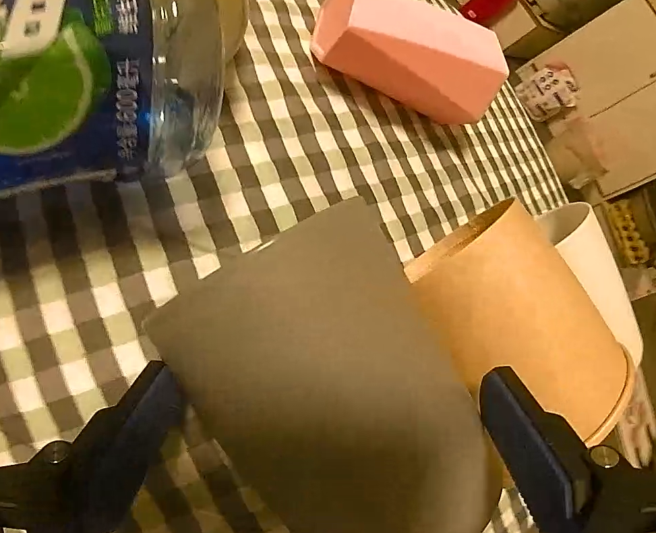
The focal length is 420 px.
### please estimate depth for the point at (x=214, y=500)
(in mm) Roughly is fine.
120 mm

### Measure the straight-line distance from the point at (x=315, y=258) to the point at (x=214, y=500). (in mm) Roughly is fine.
95 mm

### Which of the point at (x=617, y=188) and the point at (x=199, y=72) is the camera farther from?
the point at (x=617, y=188)

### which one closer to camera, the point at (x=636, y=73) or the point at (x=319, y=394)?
the point at (x=319, y=394)

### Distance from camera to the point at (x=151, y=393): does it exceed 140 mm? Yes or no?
no

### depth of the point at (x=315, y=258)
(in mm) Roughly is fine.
85 mm

